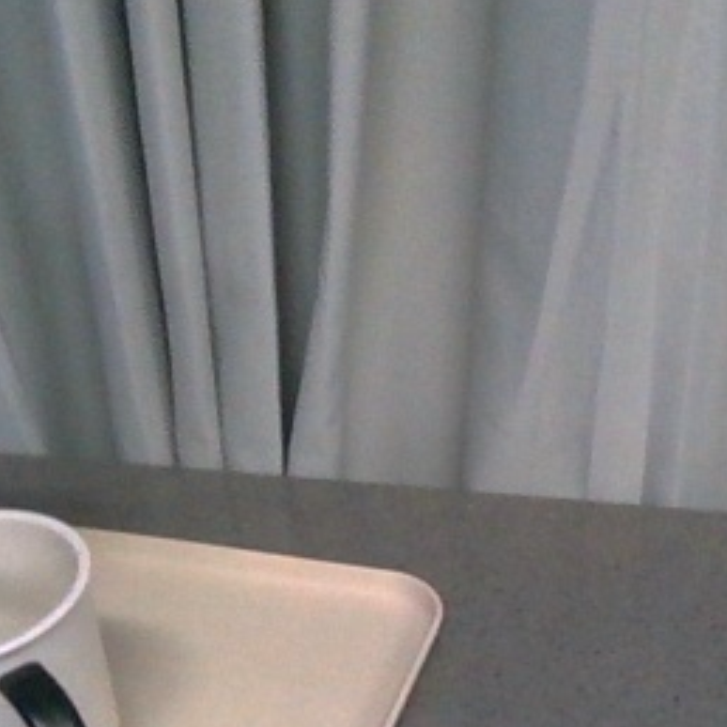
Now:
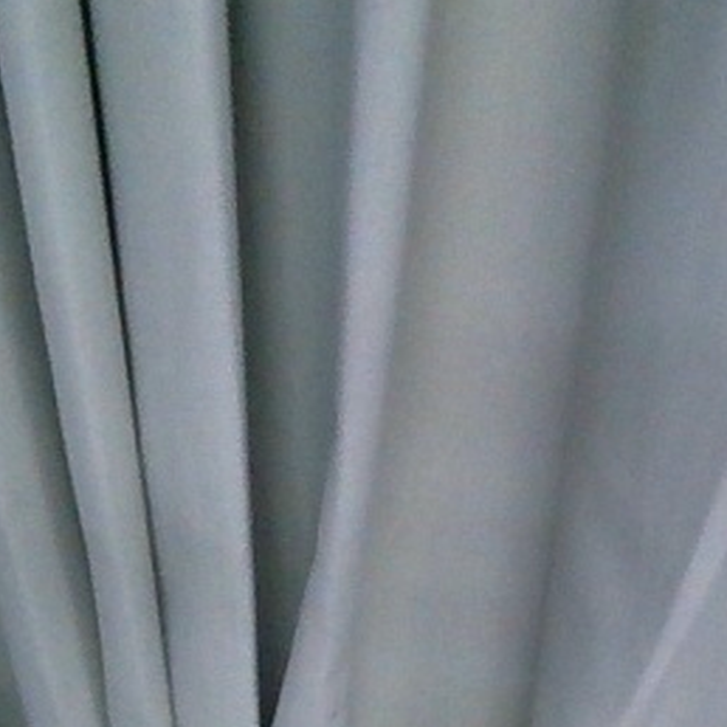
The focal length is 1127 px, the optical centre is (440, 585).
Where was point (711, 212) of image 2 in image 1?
[540, 30]
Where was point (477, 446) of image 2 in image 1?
[420, 209]
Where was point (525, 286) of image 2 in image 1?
[443, 94]
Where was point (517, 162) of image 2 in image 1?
[432, 12]
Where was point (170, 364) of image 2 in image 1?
[223, 162]
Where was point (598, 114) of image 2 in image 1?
out of view
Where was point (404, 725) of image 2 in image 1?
[383, 430]
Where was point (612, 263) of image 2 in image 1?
[491, 72]
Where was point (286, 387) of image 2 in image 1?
[297, 176]
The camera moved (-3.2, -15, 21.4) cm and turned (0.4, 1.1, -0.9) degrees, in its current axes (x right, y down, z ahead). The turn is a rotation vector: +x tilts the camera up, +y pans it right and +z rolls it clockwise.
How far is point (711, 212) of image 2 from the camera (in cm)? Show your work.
Match in image 1: (540, 30)
Lens distortion: small
Without the rotation = (540, 30) rotated by (-0.4, -1.1, 0.9) degrees = (527, 42)
Parallax in x = 527 - 711 = -184 px
Pixels from centre = 527 - 440 = 87 px
Depth = (focal length × move right - pixels from centre × move ahead) / parallax = (1127 × (-3.2) - 87 × 21.4) / (-184) = (-3606.4 - 1861.8) / (-184) = -5468.2 / (-184) = 29.7 cm
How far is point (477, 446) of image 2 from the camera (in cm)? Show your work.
Match in image 1: (420, 209)
Lens distortion: small
Without the rotation = (420, 209) rotated by (-0.4, -1.1, 0.9) degrees = (404, 217)
Parallax in y = 217 - 446 = -229 px
Pixels from centre = 217 - 585 = -368 px
Depth = (focal length × move down - pixels from centre × move ahead) / parallax = (1127 × (-15) - (-368) × 21.4) / (-229) = (-16905 - (-7875.2)) / (-229) = -9029.8 / (-229) = 39.4 cm
